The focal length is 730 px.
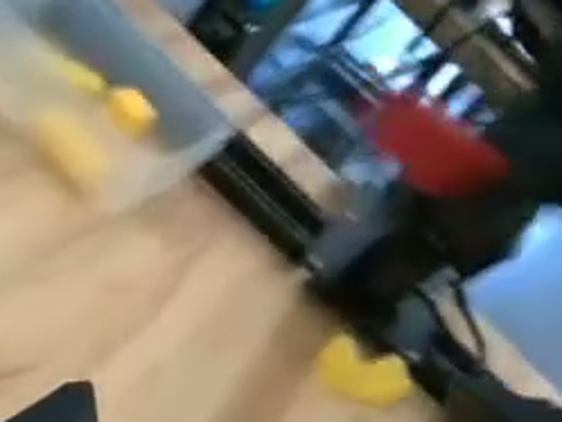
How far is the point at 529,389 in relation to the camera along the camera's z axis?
0.734 meters

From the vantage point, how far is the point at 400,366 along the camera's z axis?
0.560 m

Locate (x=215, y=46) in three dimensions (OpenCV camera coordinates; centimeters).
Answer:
(-22.2, -53.5, 245.4)

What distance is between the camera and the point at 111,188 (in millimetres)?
489

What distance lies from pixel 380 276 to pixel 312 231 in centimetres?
7.3

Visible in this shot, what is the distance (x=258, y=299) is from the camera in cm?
54.9

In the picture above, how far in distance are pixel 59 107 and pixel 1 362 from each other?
18.6 cm

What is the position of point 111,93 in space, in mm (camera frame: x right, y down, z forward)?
(-131, -89, 562)

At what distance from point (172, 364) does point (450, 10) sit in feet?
4.808

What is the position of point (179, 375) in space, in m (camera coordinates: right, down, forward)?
(-0.063, 0.102, 0.443)

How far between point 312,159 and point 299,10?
1299mm

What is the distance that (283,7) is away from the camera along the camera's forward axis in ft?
6.472

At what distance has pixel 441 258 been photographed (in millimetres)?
590

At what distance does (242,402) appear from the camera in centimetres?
46.3

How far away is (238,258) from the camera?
56.7 centimetres

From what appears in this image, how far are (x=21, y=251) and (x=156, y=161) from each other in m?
0.109

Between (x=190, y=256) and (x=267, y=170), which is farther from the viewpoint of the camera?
(x=267, y=170)

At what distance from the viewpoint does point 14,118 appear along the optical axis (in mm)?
498

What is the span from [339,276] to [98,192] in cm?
21.2
